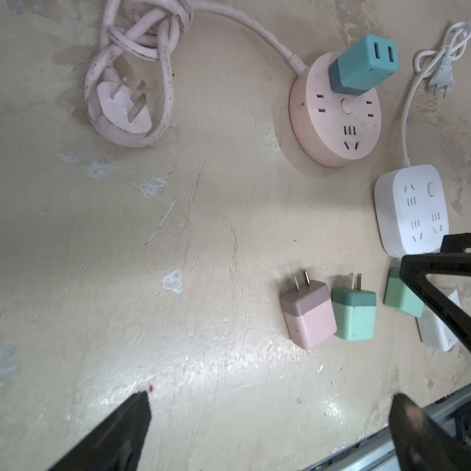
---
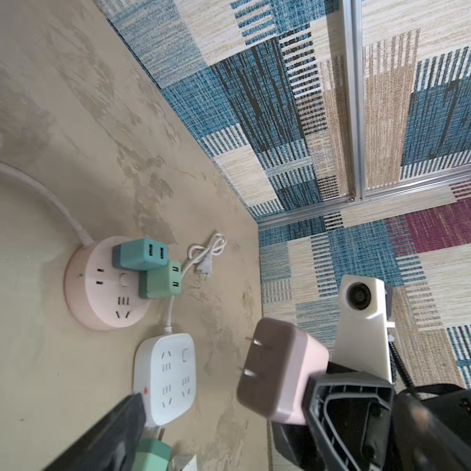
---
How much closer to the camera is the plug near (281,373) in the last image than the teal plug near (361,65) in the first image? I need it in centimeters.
9.5cm.
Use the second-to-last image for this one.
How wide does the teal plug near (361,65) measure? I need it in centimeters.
4.0cm.
